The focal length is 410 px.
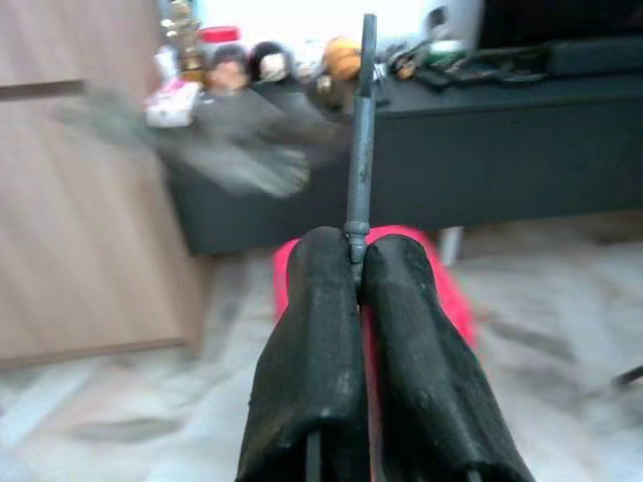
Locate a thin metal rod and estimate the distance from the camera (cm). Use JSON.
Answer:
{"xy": [360, 132], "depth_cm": 10.0}

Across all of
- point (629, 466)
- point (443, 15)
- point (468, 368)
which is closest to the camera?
point (468, 368)

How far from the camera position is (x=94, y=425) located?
0.90 m

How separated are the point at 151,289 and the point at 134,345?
0.19 meters

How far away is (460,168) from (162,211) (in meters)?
0.70

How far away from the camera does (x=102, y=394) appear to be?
96.0 centimetres

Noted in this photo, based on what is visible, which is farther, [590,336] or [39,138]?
[590,336]

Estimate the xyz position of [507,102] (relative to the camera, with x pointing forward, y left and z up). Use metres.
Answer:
(0.902, -0.417, 0.303)

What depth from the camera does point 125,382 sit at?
3.227 feet

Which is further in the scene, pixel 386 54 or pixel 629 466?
pixel 386 54

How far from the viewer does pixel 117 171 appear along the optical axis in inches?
28.83

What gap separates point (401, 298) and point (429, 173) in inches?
37.78

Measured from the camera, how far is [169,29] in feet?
3.34

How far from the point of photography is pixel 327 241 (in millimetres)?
91

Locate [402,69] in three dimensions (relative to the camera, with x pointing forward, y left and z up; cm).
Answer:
(109.7, -21.9, 45.8)

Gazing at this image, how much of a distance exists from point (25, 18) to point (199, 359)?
77.7cm

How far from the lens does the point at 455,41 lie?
1.15 metres

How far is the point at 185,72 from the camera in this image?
1.04m
